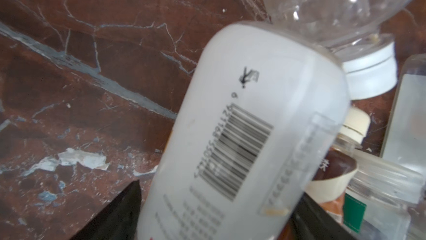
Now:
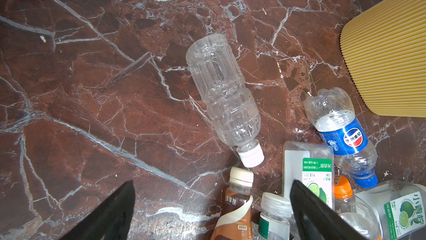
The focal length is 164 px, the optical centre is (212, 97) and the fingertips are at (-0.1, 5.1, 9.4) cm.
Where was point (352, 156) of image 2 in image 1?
out of view
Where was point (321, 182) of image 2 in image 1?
out of view
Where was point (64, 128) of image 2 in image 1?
out of view
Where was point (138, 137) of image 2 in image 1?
[98, 32]
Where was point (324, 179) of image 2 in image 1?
out of view
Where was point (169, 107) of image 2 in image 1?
out of view
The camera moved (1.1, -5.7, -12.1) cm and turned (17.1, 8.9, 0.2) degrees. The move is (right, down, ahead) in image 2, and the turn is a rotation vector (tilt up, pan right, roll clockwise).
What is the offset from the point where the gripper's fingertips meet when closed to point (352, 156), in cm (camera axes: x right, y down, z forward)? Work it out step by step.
Match in image 1: out of view, so can't triangulate
Depth by eye ≈ 24.8 cm
Right of the camera ≈ 21.3 cm
Down from the camera ≈ 8.3 cm
Offset = (right, down, depth) - fingertips = (21.3, 8.3, 24.8) - (-0.1, 5.1, 9.4) = (21.4, 3.2, 15.4) cm
Between the fingers? no
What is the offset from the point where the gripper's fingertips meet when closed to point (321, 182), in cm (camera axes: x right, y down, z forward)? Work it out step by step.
Match in image 1: out of view, so can't triangulate
Depth by eye ≈ 23.9 cm
Right of the camera ≈ 15.9 cm
Down from the camera ≈ 11.6 cm
Offset = (right, down, depth) - fingertips = (15.9, 11.6, 23.9) - (-0.1, 5.1, 9.4) = (16.0, 6.5, 14.5) cm
Between the fingers? no
